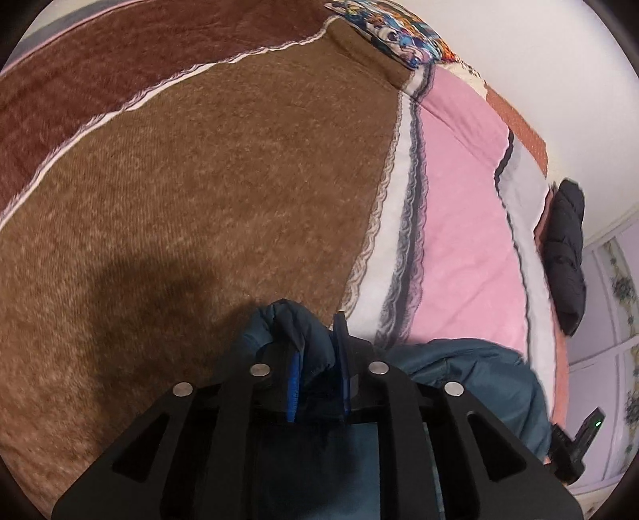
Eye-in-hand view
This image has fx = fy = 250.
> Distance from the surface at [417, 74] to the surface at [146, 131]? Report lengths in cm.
About 70.4 centimeters apart.
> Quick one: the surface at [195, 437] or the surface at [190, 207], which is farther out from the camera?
I think the surface at [190, 207].
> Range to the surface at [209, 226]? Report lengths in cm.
About 15.6 centimeters from the camera.
